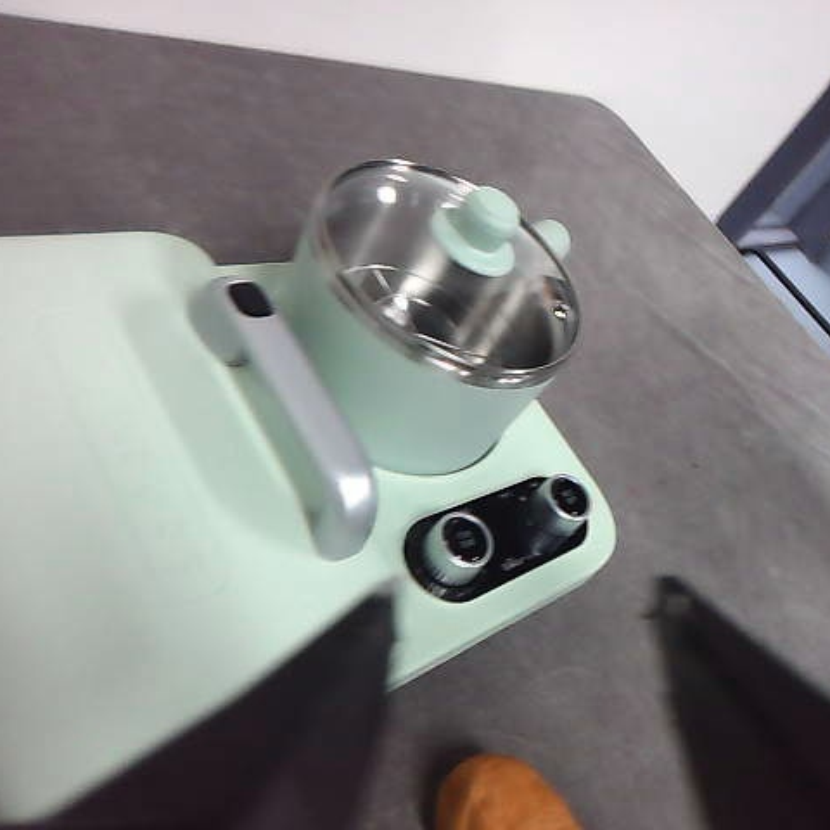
Gripper needs to face the lid. What's the shift across and up/down? Correction is 5.2 cm to the left and 0.5 cm up.
How far in front of the tool tip does the lid sit along the gripper's pointing direction, ignoring sideways offset? That'd be 31.6 cm.
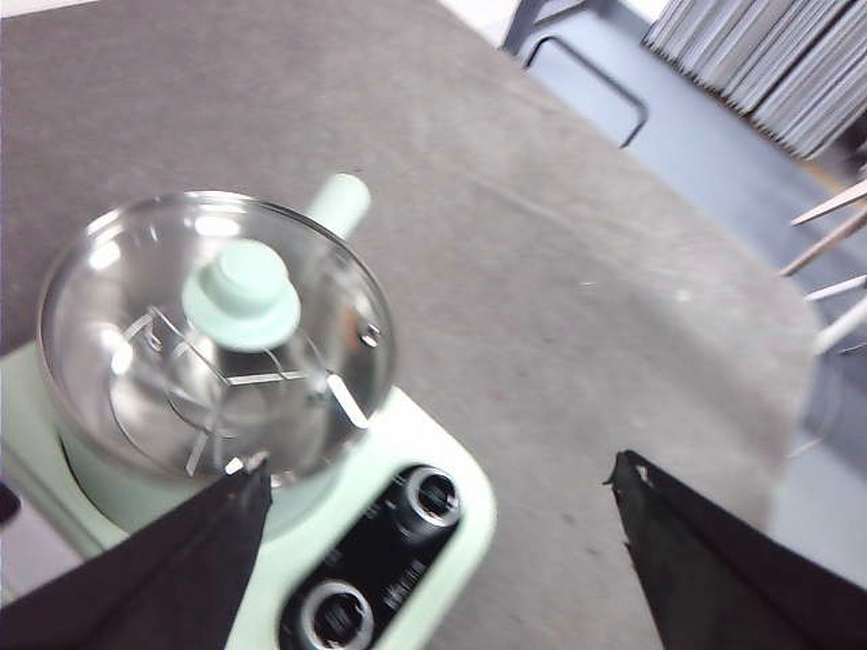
How far in front of the tool tip does the lid at [214, 331] sit along the gripper's pointing direction, ignoring sideways offset? That'd be 14.1 cm.
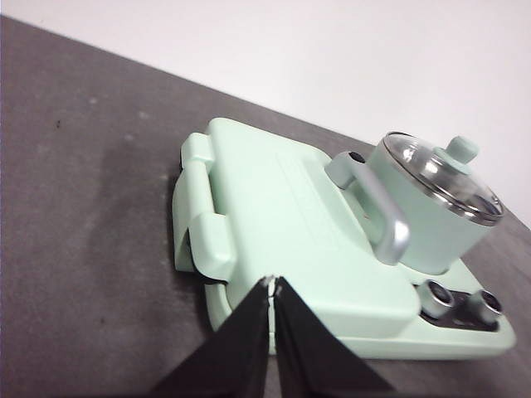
How far in front of the tool tip does the lid at [440, 170] sit along the gripper's pointing direction, ignoring sideways offset? That'd be 30.2 cm.
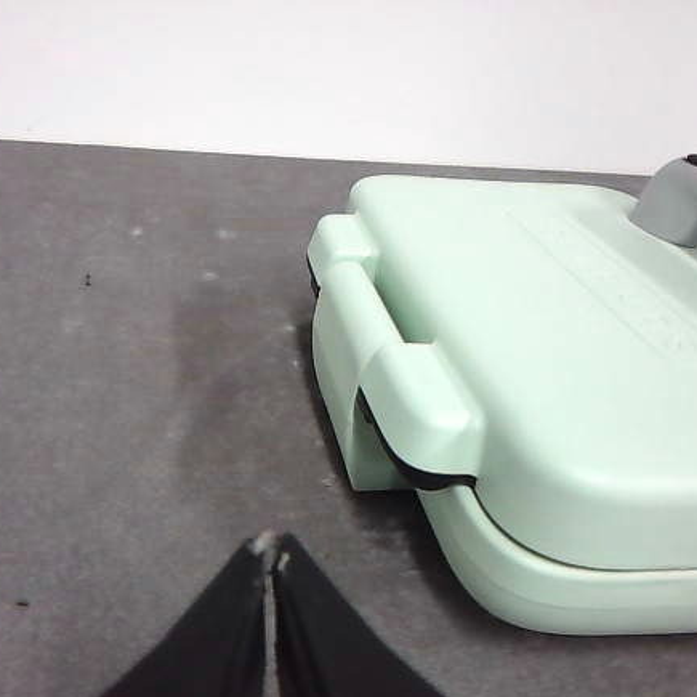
How far in front of the tool tip does the lid sit along the gripper's pointing direction, ignoring sideways offset? That'd be 12.5 cm.
